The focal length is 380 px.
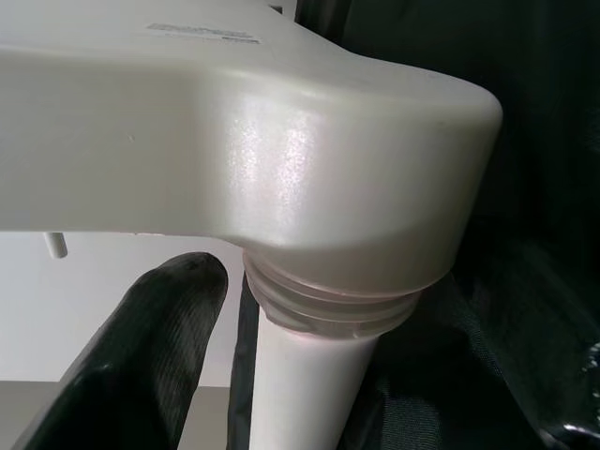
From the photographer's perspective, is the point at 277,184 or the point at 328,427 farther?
the point at 328,427

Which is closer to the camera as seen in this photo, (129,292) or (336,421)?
(129,292)

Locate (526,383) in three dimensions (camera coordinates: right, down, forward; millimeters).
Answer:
(39, 28, 65)

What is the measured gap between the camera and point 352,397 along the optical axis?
0.340 feet

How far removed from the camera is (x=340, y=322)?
7.5 cm

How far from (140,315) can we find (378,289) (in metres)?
0.043

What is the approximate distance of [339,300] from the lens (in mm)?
72

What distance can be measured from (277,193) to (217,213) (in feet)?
0.038

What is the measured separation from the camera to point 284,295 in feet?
0.245

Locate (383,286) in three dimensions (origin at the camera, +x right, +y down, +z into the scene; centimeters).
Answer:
(1.6, 1.2, 7.1)

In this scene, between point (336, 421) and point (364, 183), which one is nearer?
point (364, 183)

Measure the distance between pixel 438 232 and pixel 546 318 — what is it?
0.022 metres

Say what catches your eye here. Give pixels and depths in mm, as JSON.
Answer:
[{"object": "threaded leg socket", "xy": [328, 299], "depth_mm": 72}]

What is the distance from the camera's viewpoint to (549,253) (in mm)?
70

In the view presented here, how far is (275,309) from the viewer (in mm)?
77

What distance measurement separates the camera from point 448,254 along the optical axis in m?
0.077

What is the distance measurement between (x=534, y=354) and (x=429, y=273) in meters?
0.022

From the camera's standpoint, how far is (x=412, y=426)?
10.9 cm
